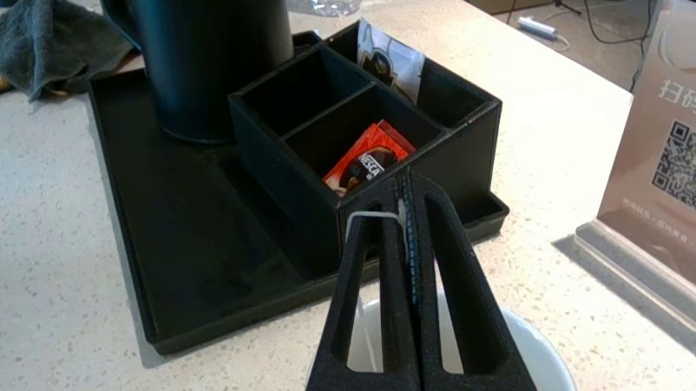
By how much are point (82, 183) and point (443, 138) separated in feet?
1.024

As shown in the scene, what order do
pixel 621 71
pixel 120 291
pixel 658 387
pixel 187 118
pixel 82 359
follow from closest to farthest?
pixel 658 387, pixel 82 359, pixel 120 291, pixel 187 118, pixel 621 71

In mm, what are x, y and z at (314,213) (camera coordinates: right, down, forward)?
(-21, 11, 349)

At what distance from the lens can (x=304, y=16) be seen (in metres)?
0.722

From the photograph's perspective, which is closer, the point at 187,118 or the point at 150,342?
the point at 150,342

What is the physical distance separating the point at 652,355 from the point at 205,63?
0.374 m

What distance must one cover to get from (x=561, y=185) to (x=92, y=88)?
46.0cm

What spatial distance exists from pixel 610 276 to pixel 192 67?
0.345 metres

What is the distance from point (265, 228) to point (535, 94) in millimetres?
298

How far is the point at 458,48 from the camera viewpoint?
62.5cm

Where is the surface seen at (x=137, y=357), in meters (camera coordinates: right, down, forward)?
(-0.122, 0.094, 0.325)

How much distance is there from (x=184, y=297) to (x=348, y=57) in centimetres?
22.9

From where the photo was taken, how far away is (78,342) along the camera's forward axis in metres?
0.338

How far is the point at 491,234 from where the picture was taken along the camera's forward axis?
1.269ft

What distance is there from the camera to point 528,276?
35.4 centimetres

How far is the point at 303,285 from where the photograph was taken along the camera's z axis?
33.7 cm

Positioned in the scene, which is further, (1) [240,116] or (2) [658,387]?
(1) [240,116]

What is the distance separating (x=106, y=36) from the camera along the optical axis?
65.8 cm

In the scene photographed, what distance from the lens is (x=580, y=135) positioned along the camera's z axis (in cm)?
47.7

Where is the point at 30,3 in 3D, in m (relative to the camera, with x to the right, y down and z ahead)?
(-0.356, -0.216, 0.642)

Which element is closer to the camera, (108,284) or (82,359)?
(82,359)

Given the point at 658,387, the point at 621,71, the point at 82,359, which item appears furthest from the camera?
the point at 621,71

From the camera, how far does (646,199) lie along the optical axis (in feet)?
1.115
